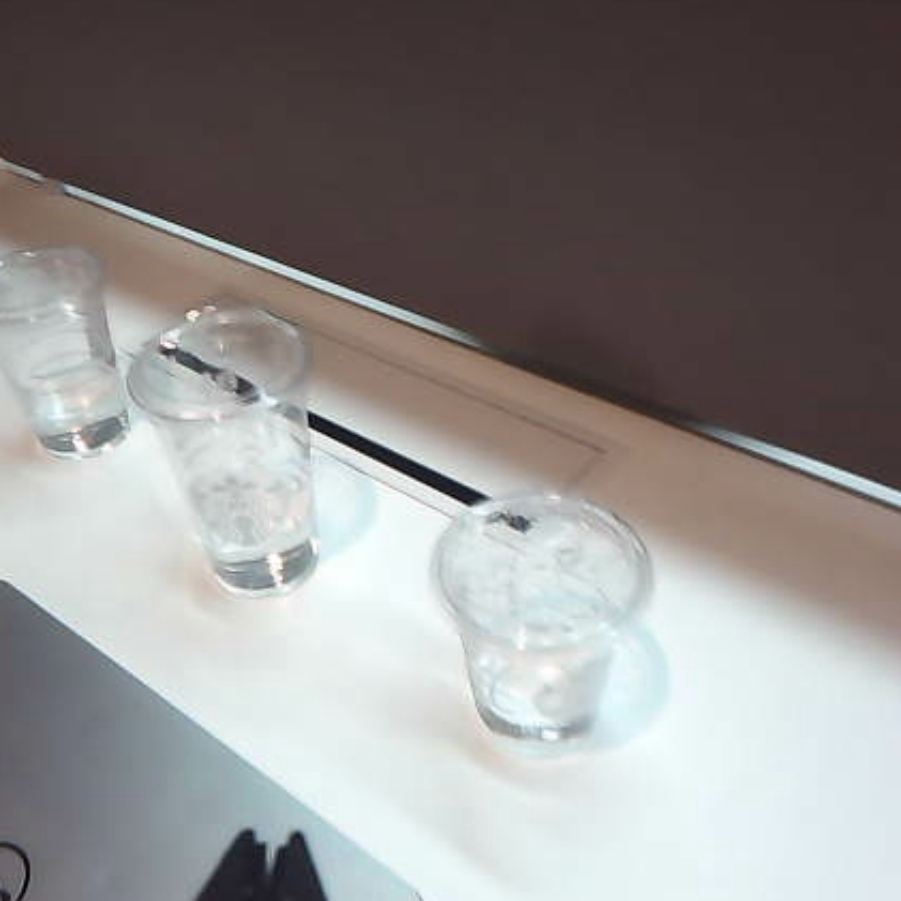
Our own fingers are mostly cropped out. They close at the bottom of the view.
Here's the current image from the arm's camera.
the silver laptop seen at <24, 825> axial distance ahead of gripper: 241 millimetres
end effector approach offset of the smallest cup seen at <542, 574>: 282 millimetres
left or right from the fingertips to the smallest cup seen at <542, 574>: Right
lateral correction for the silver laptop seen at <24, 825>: Left
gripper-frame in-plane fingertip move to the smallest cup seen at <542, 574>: Right by 79 millimetres; down by 169 millimetres
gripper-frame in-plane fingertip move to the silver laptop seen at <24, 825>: Left by 155 millimetres; down by 285 millimetres
